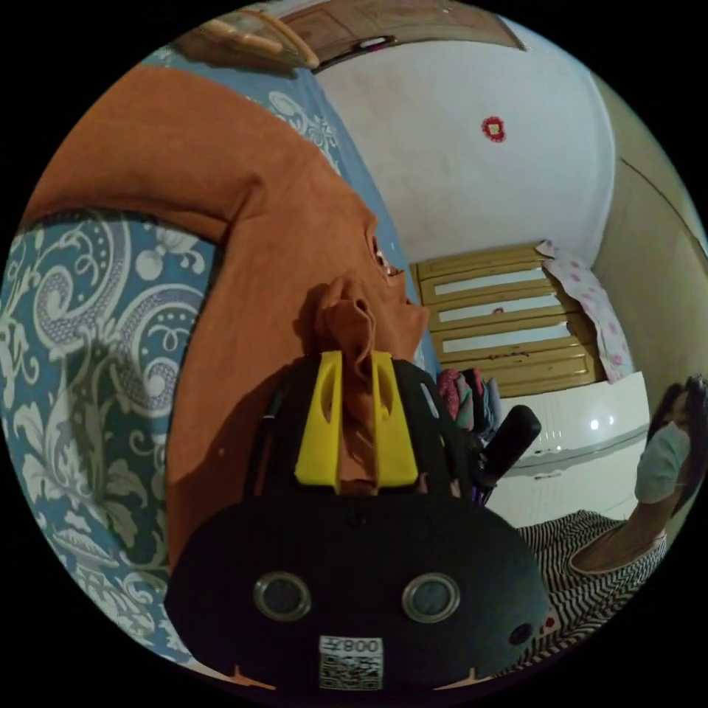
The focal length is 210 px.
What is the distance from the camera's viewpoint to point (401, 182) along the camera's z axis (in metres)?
2.201

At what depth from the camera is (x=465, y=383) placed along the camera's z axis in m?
1.667

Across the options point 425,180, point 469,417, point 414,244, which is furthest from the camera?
point 414,244

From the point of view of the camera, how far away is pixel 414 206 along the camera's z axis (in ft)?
8.316

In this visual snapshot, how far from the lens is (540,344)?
2124 mm

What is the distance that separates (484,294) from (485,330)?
66.6 cm

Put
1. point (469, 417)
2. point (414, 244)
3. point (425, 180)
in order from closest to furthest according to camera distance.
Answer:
point (469, 417) → point (425, 180) → point (414, 244)

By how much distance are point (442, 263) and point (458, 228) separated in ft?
2.337

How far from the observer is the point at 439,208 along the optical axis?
2.498 metres

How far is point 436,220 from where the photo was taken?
269.6 cm

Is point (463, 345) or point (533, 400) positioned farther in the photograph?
point (463, 345)

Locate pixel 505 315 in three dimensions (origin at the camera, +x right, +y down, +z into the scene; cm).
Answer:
(214.2, -63.9, 250.7)

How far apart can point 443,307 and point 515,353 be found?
4.182ft

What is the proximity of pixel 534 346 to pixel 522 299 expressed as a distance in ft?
2.619

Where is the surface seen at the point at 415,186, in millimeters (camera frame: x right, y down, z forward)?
(824, -2403, 2241)

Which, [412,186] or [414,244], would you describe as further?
[414,244]

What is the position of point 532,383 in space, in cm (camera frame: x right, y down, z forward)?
(212.1, 29.0, 197.6)

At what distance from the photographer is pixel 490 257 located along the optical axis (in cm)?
294.5

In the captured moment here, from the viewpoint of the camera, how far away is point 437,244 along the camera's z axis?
3.109 m

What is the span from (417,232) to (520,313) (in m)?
2.035

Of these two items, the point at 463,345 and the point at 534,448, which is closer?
the point at 534,448

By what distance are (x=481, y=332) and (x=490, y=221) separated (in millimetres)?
1923

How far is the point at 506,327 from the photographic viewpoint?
2.438m
